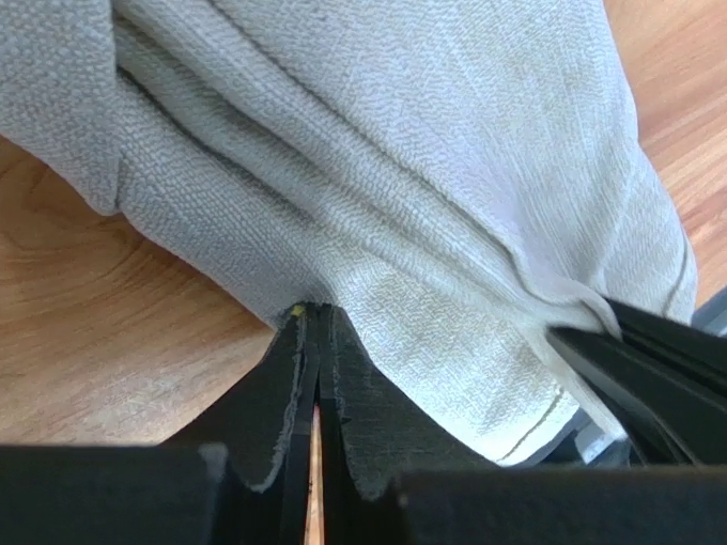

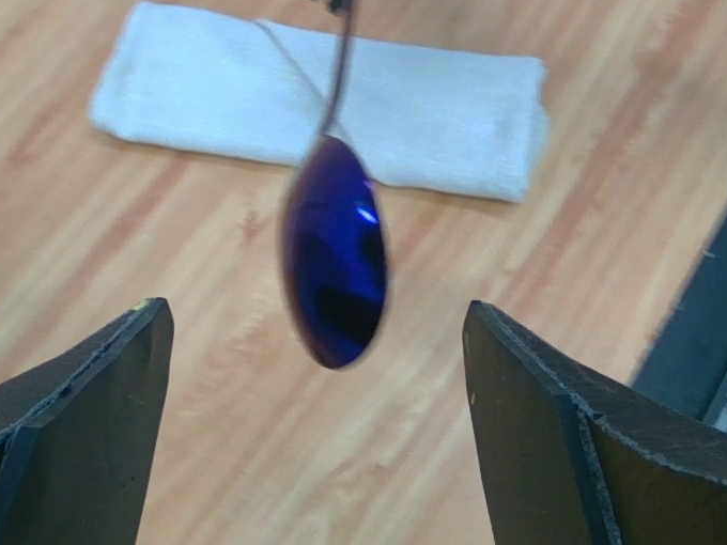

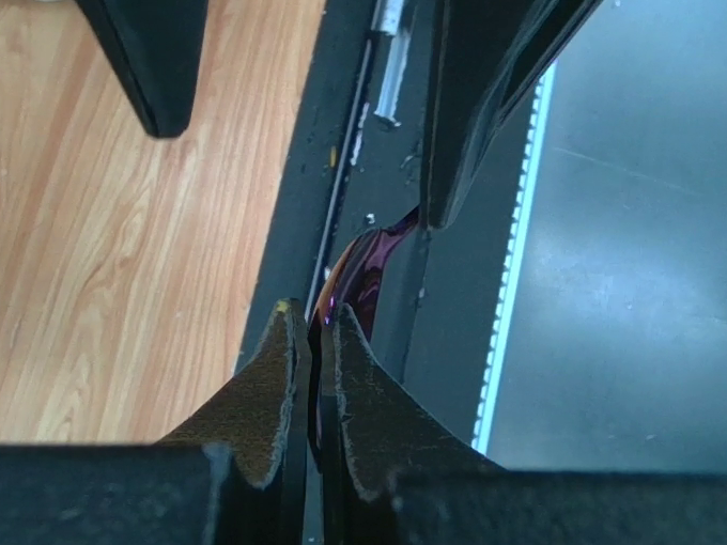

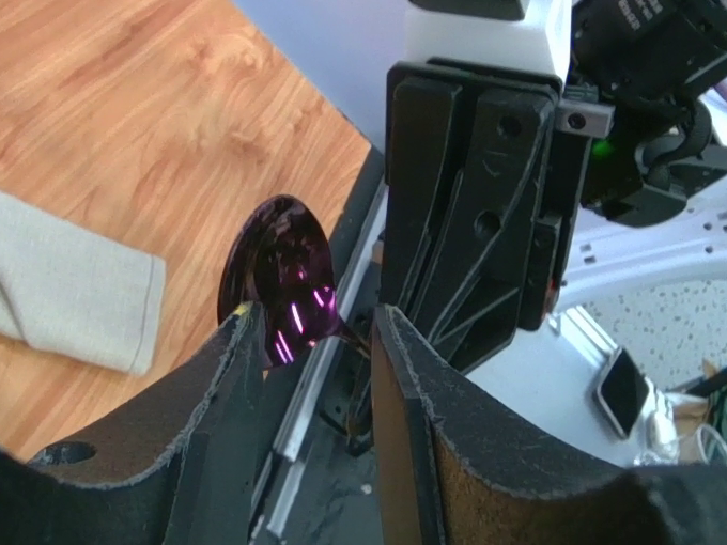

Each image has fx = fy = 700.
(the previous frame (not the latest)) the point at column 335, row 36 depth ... 42.8 centimetres
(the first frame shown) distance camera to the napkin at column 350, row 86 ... 12.6 centimetres
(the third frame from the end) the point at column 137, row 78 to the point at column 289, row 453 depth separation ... 7.1 centimetres
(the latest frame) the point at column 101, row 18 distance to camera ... 56.4 centimetres
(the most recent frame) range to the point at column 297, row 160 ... 67.6 centimetres
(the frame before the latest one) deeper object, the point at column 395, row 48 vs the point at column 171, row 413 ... the point at column 395, row 48
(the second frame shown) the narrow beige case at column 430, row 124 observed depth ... 37.0 centimetres
